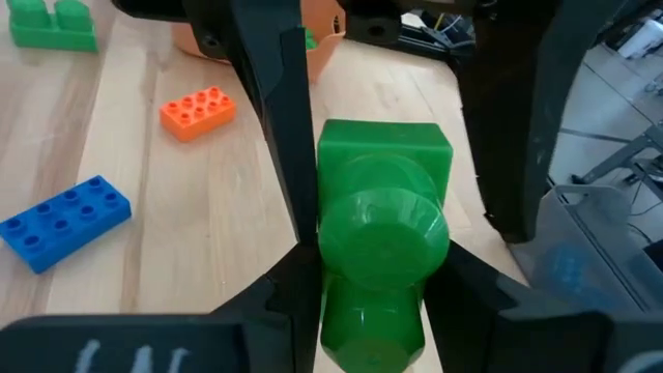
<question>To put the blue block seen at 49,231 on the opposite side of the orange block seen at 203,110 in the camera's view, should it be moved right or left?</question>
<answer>right</answer>
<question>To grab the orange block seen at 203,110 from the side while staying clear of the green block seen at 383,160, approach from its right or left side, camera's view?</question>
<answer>left</answer>
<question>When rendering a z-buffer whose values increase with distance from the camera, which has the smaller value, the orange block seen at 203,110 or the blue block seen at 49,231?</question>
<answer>the blue block</answer>
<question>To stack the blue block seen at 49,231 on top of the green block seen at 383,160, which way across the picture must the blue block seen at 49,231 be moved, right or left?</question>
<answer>right</answer>
